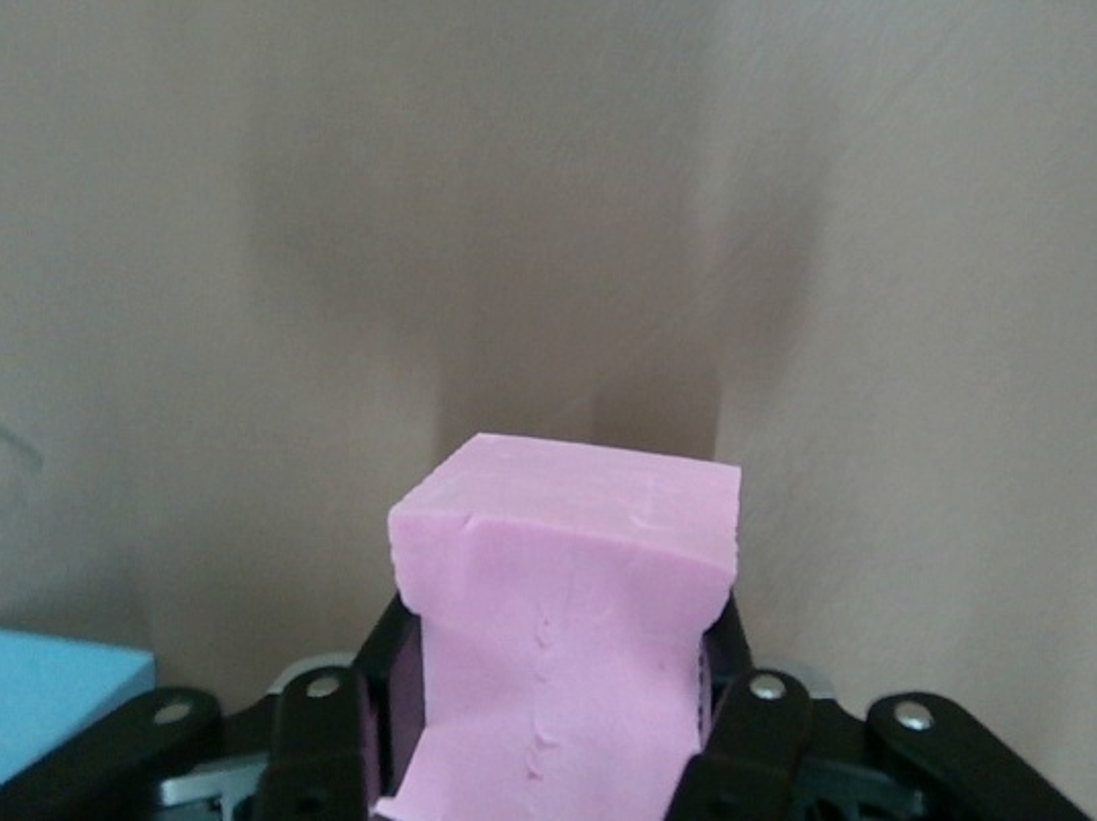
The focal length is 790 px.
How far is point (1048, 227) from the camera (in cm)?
19.8
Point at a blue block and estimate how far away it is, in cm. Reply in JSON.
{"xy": [29, 691], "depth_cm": 20.9}
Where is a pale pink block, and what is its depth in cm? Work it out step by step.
Position in the image: (564, 572)
Endpoints: (424, 630), (701, 640)
Span in pixels = sqrt((701 - 424)**2 + (640 - 630)**2) = 277 px
Real span ~ 4.9 cm
Depth = focal length * real span / span in pixels = 790 * 4.9 / 277 = 14.0 cm
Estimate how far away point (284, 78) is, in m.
0.202
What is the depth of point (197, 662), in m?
0.229
